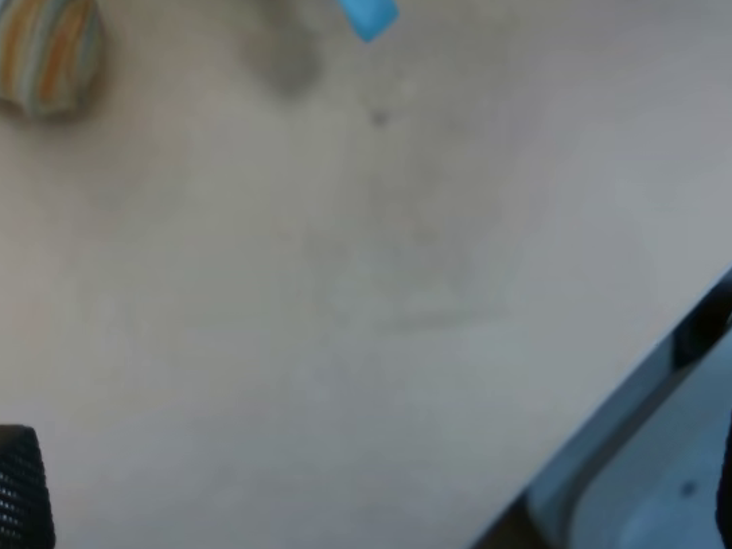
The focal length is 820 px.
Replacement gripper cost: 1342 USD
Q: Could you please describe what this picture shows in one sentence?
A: A blurry close view of a pale, slightly marked surface, with a striped object and a bit of something bright blue at the top, a grey object at the lower right, and dark gripper parts at the edges.
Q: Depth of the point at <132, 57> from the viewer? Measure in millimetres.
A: 389 millimeters
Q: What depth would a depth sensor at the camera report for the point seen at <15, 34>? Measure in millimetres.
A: 351 millimeters
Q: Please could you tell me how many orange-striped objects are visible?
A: There is one orange-striped object.
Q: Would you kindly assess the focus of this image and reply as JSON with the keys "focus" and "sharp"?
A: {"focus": "blurry", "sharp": false}
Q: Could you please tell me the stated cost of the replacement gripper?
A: 1342 USD
